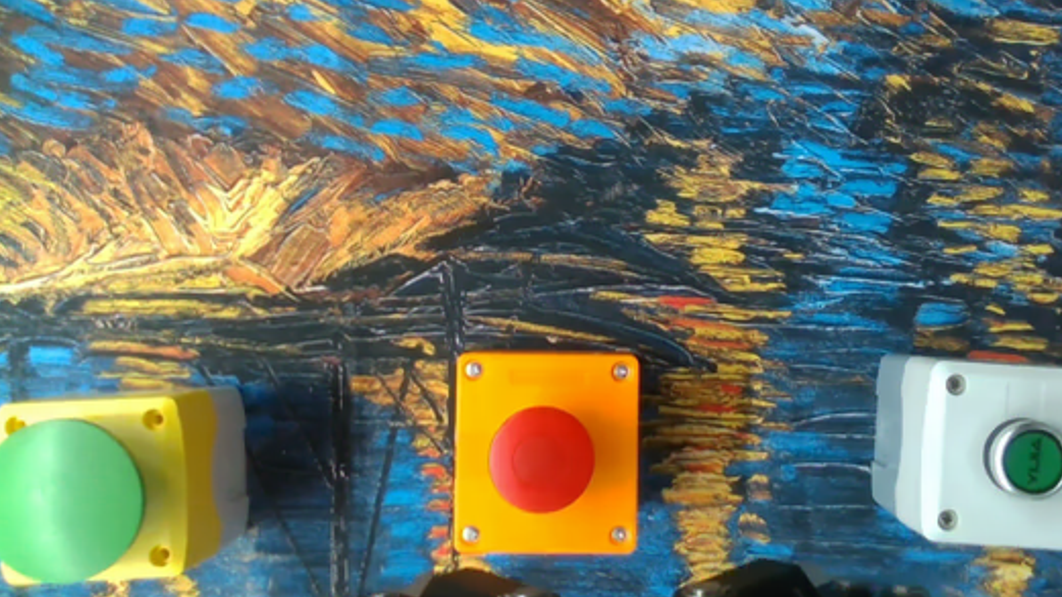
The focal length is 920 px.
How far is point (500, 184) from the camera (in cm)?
43.3
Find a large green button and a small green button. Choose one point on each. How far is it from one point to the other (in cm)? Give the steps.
Large green button: pixel (60, 490), depth ~ 33.2 cm
Small green button: pixel (1032, 455), depth ~ 34.8 cm
Offset across the image ~ 35.6 cm
Depth offset = 34.8 - 33.2 = 1.6 cm
Distance = sqrt(offset across the image**2 + depth offset**2) = sqrt(35.6**2 + 1.6**2) = 35.6 cm
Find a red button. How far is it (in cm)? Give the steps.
Location: (543, 455)
Edges: (490, 460), (594, 460)
Size in the image = 594 - 490 = 104 px
True size ~ 3.8 cm
Depth = focal length * true size / size in the image = 920 * 3.8 / 104 = 33.6 cm
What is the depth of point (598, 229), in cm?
43.3
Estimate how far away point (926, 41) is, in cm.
44.4
